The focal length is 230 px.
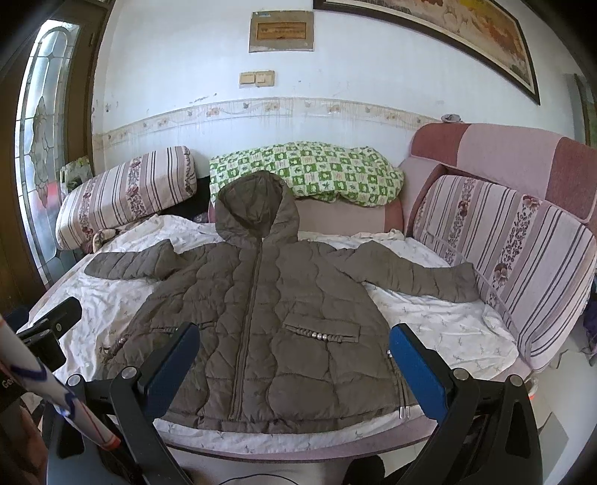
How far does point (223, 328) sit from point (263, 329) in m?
0.076

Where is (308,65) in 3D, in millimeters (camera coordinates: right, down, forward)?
(65, -943, 836)

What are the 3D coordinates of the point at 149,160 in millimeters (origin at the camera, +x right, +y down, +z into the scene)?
(-670, -447, 836)

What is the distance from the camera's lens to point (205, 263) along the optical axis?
0.614m

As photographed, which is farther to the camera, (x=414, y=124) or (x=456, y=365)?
(x=414, y=124)

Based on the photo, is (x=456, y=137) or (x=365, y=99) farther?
(x=365, y=99)

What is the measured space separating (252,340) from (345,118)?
42.17 inches

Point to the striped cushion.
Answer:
(522,261)

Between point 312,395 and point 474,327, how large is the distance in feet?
1.367

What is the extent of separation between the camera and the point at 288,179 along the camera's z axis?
0.772 metres

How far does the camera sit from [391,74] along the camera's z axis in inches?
32.89

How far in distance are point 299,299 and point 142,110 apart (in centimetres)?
132.6

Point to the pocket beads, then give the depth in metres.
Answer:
(321, 336), 0.387 metres

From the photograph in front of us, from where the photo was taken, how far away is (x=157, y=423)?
0.763ft

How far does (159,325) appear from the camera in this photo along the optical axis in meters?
0.379

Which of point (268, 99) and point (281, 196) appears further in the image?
point (268, 99)

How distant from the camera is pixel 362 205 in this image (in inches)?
33.42

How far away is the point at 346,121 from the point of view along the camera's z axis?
0.974 m

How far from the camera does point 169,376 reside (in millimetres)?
73
